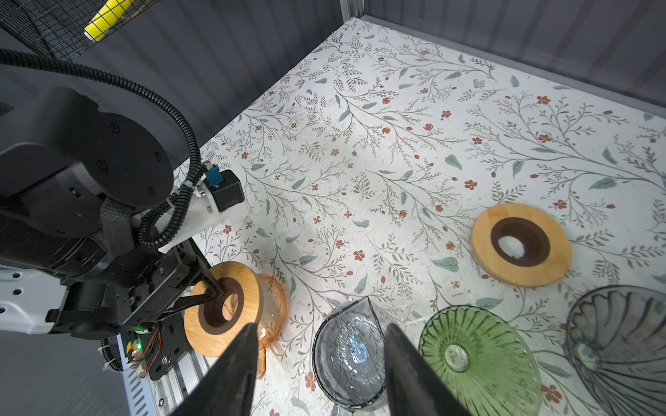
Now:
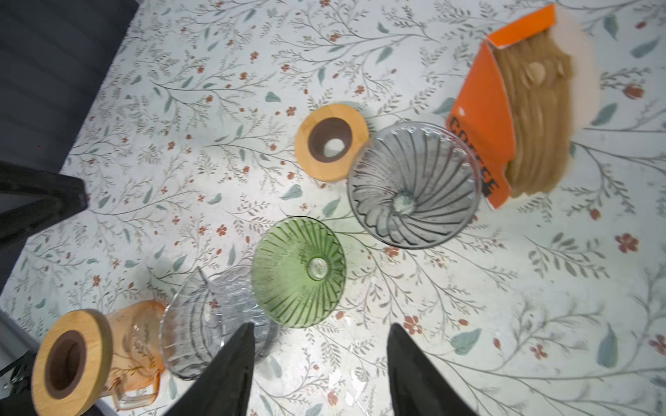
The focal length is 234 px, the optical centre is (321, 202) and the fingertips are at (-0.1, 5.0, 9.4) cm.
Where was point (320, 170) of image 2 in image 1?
[496, 263]
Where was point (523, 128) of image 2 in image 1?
out of view
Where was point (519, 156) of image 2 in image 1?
out of view
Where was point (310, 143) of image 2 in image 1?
[494, 231]
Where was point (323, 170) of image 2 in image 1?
[500, 266]
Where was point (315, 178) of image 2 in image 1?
[481, 265]
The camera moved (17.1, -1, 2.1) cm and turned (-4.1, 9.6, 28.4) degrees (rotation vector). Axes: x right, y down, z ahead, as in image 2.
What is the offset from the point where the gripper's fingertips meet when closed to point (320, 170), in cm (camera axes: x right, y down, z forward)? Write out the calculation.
Match in image 1: (496, 263)
Lens distortion: small
Corrected for the turn = (496, 263) rotated by (4.1, -9.6, -28.4) degrees = (445, 169)
Shift in x = 445 - 320 = 125 px
Pixels from centre = 445 - 321 = 124 px
Depth = (focal length · move right - pixels from centre · move ahead) / shift = (234 · 17.1 - 124 · 2.1) / 125 = (4001.4 - 260.4) / 125 = 3741 / 125 = 29.9 cm
Right of the camera ≈ -0.1 cm
Down from the camera ≈ -3.9 cm
From the fingertips = (right, down, depth) - fingertips = (-0.1, -3.9, 29.9) - (-0.1, 5.0, 9.4) = (0.0, -8.9, 20.5) cm
Would closing now pinch that exact spot? no
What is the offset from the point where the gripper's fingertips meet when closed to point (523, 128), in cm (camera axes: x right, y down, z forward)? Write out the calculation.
Match in image 1: out of view, so can't triangulate
Depth by eye ≈ 19.5 cm
Right of the camera ≈ 16.9 cm
Down from the camera ≈ -5.8 cm
From the fingertips = (right, down, depth) - fingertips = (16.9, -5.8, 19.5) - (-0.1, 5.0, 9.4) = (17.0, -10.8, 10.1) cm
Would closing now pinch that exact spot? no
